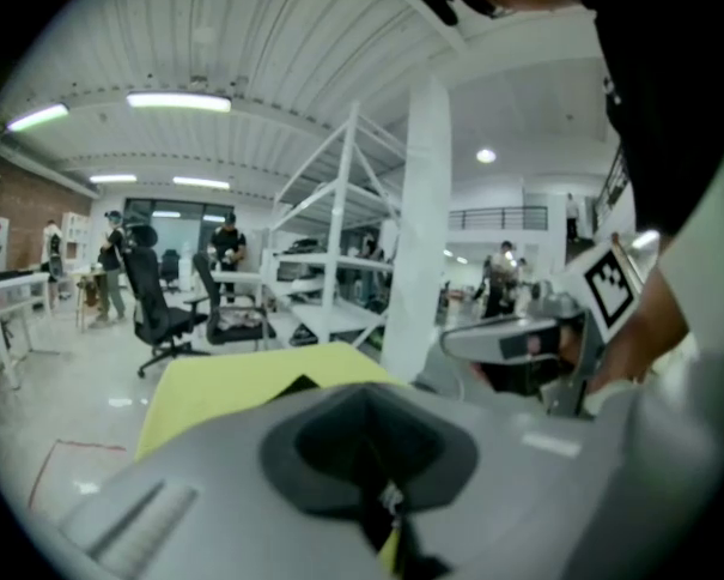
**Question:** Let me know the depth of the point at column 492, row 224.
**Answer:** The depth is 556.9 cm.

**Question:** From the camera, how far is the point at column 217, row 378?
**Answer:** Close to 36.7 cm.

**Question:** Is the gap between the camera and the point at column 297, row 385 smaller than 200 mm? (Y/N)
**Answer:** N.

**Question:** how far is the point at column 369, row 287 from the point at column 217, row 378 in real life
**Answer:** 345.7 cm

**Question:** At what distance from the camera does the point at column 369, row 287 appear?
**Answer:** Its depth is about 377.1 cm.

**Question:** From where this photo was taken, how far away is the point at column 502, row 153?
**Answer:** The point at column 502, row 153 sits about 428.9 cm away.

